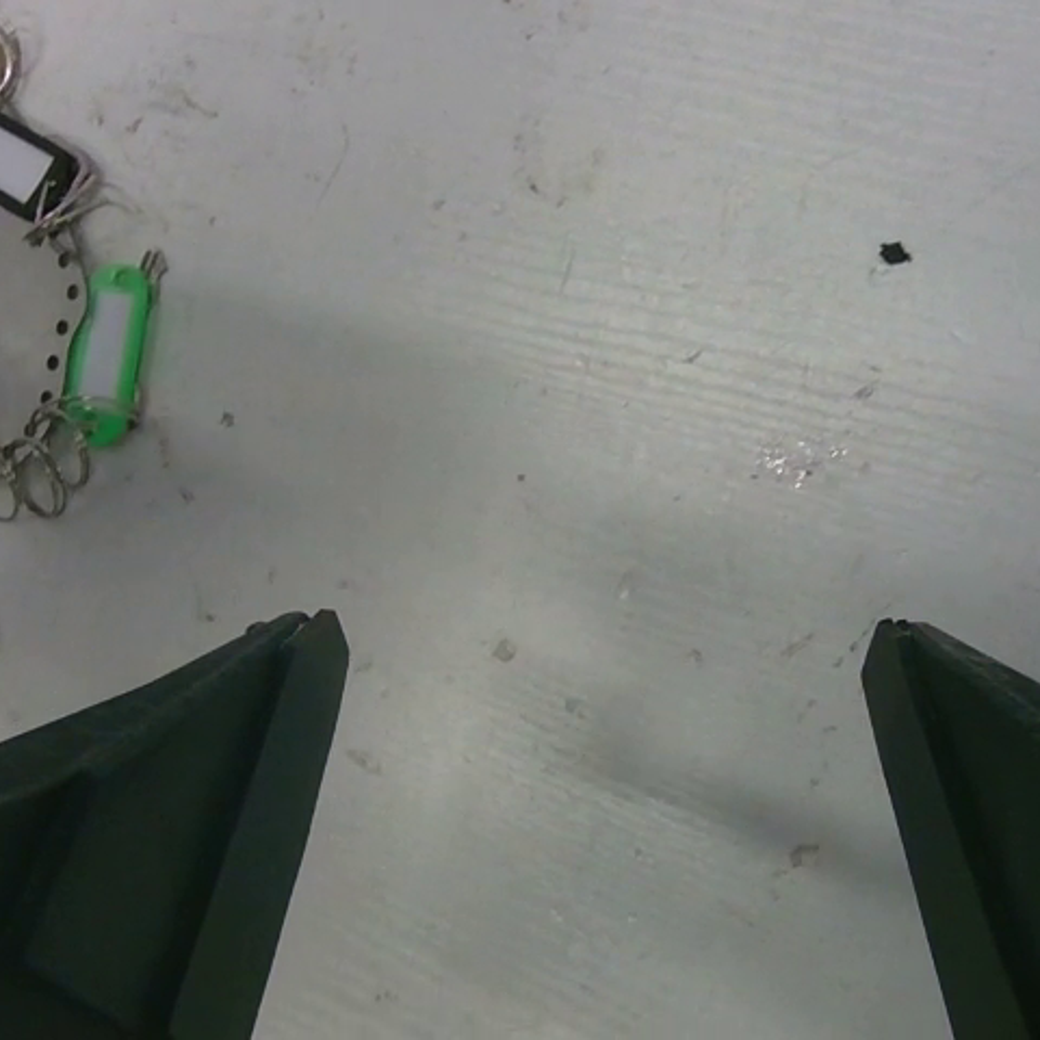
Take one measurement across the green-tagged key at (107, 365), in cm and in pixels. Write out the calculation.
Physical size: about 4.8 cm
Edge pixels: (92, 444), (126, 266)
Apparent size = sqrt((126 - 92)^2 + (444 - 266)^2) = 181 px
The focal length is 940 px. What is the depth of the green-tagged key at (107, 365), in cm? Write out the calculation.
Distance from the camera = focal length * physical size / apparent size = 940 * 4.8 / 181 = 24.9 cm
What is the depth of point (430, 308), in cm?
22.2
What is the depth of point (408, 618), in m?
0.220
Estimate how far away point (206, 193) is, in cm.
24.1
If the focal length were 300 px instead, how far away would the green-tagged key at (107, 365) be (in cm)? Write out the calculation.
Distance from the camera = focal length * physical size / apparent size = 300 * 4.8 / 181 = 8.0 cm
